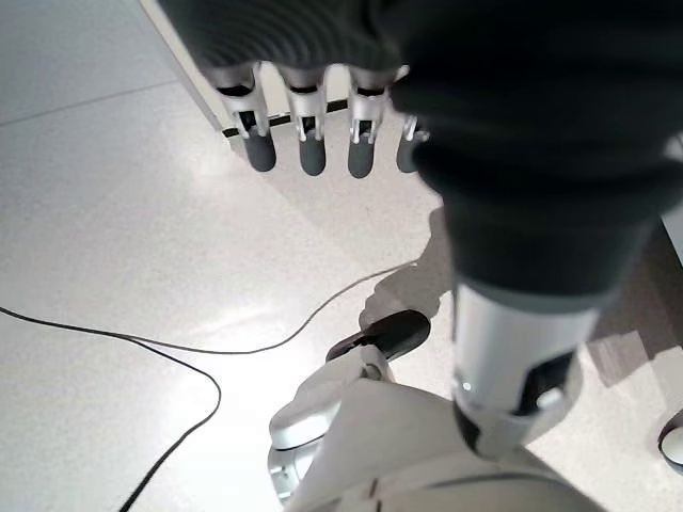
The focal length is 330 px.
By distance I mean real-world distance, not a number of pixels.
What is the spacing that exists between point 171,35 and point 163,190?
30.1 cm

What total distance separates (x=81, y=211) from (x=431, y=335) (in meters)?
0.772

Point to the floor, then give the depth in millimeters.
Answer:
(118,246), 688 millimeters

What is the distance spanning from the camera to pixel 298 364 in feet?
2.053

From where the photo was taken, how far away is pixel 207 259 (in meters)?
0.672

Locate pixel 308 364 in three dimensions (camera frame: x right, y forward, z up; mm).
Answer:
(-54, 624, -158)

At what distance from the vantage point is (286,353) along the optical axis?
631 millimetres

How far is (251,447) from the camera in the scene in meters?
0.590

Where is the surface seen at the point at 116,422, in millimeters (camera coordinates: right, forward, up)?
(-418, 628, -269)

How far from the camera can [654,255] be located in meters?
0.591

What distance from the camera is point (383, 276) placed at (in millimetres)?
647

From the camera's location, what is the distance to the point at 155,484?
598mm

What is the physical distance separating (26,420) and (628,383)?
111.3cm

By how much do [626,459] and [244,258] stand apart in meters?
0.763

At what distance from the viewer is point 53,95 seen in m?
0.762
